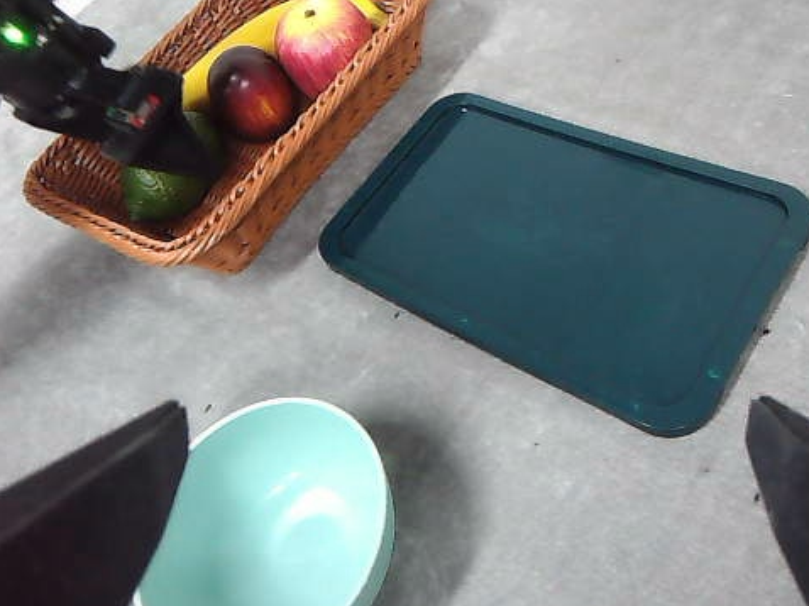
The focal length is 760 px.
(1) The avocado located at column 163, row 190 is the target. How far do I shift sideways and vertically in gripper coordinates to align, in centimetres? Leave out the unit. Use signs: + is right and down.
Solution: -20.1, 8.0
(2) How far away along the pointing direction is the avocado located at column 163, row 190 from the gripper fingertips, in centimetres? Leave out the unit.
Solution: 37.9
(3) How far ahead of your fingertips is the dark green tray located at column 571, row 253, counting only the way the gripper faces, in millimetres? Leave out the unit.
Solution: 305
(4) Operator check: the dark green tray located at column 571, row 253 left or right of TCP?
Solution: right
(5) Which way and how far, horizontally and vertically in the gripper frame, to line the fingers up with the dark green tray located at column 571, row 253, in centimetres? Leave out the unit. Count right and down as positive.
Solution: 6.0, 9.5
